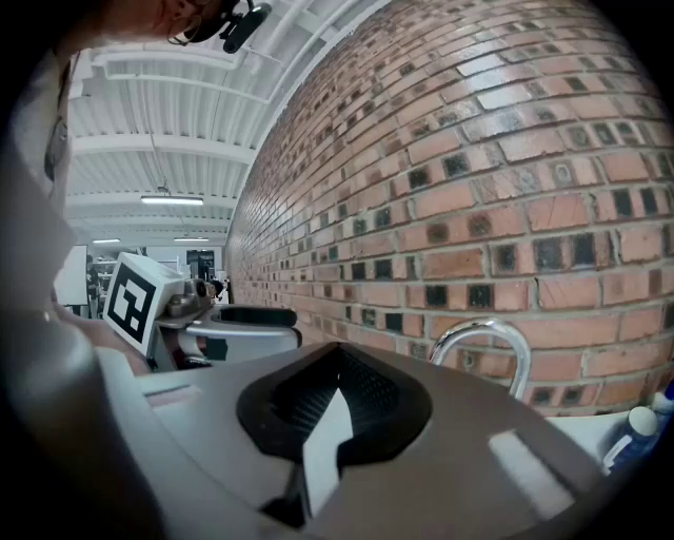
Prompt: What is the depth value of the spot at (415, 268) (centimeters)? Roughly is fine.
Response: 31

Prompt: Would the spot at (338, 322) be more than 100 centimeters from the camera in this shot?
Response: No.

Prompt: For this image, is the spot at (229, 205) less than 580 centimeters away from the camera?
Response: Yes.

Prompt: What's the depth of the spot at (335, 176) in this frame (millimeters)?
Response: 477

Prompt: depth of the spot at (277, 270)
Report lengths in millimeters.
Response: 882

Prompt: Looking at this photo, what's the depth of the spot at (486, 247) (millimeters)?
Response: 206

